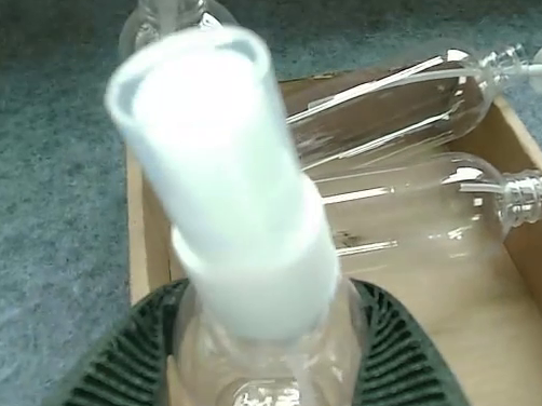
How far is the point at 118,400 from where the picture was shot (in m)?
0.083

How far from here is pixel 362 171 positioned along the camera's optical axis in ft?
0.747

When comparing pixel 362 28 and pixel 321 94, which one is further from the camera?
pixel 362 28

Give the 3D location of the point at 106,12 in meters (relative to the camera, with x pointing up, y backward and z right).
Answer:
(0.121, -0.312, -0.105)

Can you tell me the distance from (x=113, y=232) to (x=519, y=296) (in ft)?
0.563

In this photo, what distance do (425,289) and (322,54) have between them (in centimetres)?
15.4

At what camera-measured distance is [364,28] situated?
0.979ft

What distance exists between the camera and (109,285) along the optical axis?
0.201 m

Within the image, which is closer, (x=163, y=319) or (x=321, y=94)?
(x=163, y=319)

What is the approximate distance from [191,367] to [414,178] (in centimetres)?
15.9

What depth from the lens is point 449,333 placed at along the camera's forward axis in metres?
0.186

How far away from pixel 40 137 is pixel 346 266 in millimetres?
166

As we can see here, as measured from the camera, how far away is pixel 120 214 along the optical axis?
22.1cm

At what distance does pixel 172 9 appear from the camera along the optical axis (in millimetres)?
132

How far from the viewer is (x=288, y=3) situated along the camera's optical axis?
31.5cm

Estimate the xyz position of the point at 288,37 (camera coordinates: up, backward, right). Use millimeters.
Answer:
(101, -295, 11)

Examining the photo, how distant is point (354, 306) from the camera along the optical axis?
0.355 feet

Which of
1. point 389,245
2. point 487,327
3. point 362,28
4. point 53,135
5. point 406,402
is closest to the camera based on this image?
point 406,402

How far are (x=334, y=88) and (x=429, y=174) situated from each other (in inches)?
2.54

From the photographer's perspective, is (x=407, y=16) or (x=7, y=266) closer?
(x=7, y=266)

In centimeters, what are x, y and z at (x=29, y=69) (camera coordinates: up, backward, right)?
(7.6, -28.0, -13.7)

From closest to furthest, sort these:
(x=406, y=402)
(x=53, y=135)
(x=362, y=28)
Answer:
(x=406, y=402), (x=53, y=135), (x=362, y=28)

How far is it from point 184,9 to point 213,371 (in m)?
0.094
